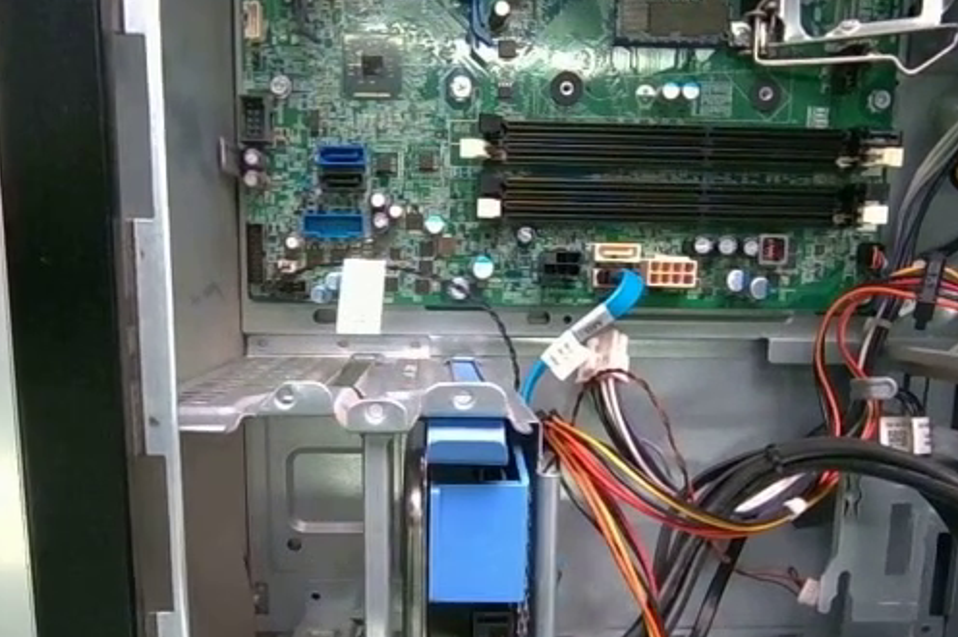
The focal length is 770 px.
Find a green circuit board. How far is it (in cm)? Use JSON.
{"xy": [354, 49], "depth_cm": 28.0}
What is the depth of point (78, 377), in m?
0.139
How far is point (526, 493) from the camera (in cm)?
16.4
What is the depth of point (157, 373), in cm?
14.6
